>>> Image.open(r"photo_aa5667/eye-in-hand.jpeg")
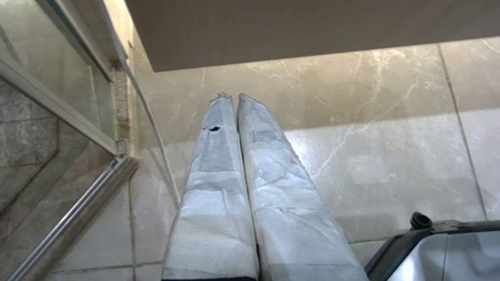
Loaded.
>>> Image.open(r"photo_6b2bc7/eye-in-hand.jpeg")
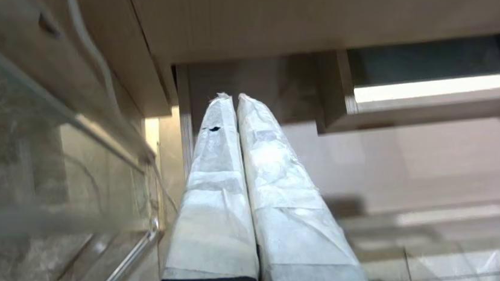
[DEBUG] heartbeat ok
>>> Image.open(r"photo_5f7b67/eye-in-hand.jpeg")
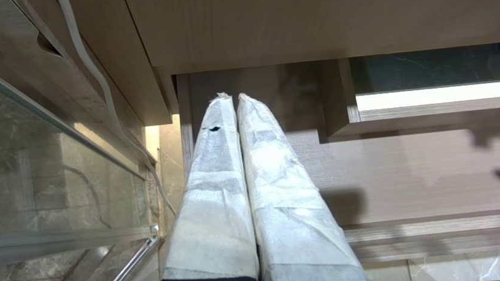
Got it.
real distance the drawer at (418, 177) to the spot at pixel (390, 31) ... 0.35 m.
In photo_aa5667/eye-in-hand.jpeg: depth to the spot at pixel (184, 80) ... 0.55 m.
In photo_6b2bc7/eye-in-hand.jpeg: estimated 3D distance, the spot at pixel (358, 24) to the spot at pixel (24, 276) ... 0.67 m.
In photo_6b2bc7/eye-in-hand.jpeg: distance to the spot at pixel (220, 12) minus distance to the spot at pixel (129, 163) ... -0.22 m.
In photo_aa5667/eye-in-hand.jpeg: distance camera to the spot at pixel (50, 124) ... 0.50 m.
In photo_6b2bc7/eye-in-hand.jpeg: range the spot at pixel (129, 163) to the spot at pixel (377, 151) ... 0.41 m.
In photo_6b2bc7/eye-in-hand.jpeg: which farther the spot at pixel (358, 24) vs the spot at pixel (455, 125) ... The spot at pixel (455, 125).
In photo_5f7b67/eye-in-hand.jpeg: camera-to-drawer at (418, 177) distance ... 0.71 m.
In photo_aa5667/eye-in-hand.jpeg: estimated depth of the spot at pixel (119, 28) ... 0.49 m.
